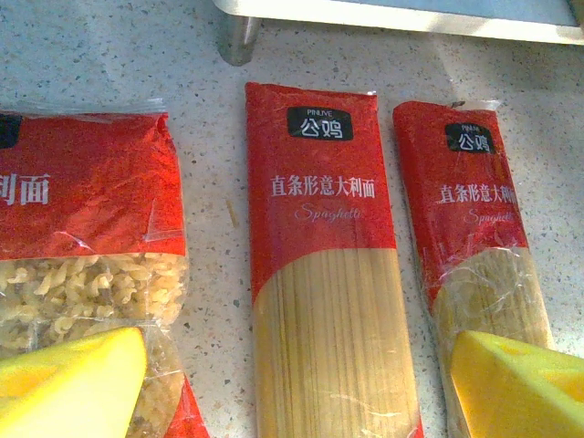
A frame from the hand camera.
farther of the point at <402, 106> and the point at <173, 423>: point at <402, 106>
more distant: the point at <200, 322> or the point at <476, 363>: point at <200, 322>
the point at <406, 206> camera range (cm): 24.1
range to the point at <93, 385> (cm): 7.2
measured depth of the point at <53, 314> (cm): 13.1
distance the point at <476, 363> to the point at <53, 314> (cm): 14.1
